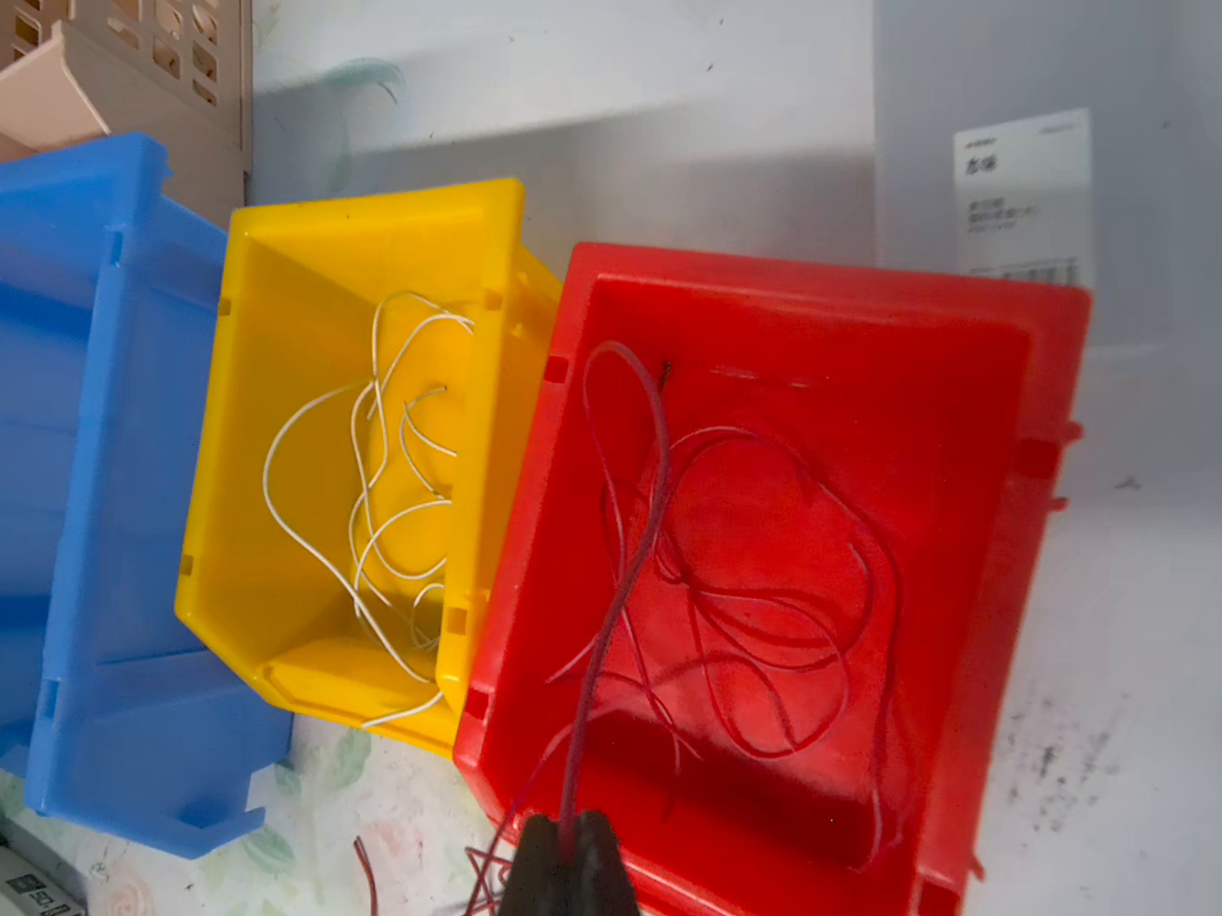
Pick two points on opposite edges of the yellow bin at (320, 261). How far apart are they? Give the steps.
Actual size: about 19.2 cm
Edges: (300, 712), (409, 194)
Apparent size = sqrt((409 - 300)^2 + (712 - 194)^2) = 529 px
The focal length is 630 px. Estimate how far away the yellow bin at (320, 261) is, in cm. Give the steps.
Distance from the camera = focal length * actual size / apparent size = 630 * 19.2 / 529 = 22.9 cm
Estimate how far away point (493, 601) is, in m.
0.178
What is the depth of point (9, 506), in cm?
29.8
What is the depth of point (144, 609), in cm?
22.0
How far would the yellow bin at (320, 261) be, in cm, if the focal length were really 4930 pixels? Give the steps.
Distance from the camera = focal length * actual size / apparent size = 4930 * 19.2 / 529 = 178.9 cm
